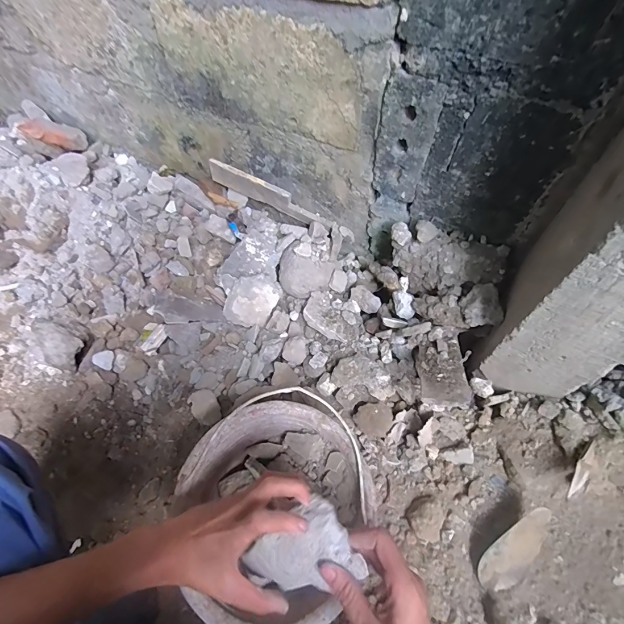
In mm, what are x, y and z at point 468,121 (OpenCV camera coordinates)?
(196, -239, 428)

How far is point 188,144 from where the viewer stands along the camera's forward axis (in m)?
0.71

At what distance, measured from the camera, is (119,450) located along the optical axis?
610 millimetres

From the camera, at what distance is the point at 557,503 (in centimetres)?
49.6

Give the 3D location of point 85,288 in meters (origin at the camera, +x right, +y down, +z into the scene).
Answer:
(-0.467, -0.047, 0.704)

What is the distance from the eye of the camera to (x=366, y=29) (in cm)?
40.8

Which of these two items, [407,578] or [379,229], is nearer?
[407,578]

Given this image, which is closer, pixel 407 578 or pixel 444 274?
pixel 407 578

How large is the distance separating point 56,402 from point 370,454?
56.8 centimetres

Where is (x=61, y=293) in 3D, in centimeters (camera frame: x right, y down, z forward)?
(-50.3, -3.7, 68.5)

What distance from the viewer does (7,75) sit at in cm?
87.2

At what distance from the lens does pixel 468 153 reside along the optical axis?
45.8 centimetres

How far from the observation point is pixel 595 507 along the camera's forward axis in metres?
0.48

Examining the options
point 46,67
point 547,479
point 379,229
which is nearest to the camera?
point 547,479

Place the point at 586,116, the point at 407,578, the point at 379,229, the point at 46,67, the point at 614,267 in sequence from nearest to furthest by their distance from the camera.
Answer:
the point at 407,578, the point at 614,267, the point at 586,116, the point at 379,229, the point at 46,67

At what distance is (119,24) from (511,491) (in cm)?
98.1

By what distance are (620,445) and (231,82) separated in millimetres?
771

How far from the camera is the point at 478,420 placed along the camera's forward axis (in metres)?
0.56

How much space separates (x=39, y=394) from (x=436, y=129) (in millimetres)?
782

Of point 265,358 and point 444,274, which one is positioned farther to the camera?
point 265,358

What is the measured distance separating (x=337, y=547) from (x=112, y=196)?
2.504 ft

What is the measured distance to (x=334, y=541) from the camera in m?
0.32

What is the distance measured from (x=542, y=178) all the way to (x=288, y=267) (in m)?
0.42
